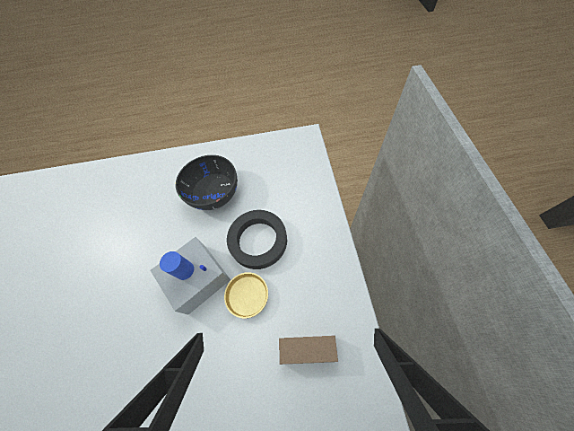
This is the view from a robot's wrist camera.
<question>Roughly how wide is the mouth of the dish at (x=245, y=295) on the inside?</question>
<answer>Roughly 73 mm</answer>
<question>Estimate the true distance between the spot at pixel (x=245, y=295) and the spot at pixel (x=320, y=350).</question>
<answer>Roughly 156 mm</answer>
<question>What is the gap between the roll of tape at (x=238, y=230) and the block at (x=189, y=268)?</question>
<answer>Roughly 29 mm</answer>
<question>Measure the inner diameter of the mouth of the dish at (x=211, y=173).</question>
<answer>Roughly 120 mm</answer>
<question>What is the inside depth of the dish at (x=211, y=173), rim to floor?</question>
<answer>Roughly 44 mm</answer>
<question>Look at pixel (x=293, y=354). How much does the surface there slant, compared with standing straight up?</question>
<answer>Roughly 90 deg</answer>
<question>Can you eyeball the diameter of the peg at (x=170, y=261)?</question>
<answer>Roughly 33 mm</answer>
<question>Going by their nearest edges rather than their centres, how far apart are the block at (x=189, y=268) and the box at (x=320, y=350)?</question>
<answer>Roughly 136 mm</answer>
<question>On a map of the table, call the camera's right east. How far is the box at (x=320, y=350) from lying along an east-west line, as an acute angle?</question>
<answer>Roughly 2 deg</answer>
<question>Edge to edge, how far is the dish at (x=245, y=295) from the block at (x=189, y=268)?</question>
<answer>Roughly 7 mm</answer>
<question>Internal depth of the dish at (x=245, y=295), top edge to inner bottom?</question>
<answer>Roughly 12 mm</answer>
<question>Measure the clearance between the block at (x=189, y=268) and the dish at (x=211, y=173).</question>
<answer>Roughly 65 mm</answer>
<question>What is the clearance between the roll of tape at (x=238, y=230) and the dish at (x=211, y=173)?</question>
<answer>Roughly 42 mm</answer>
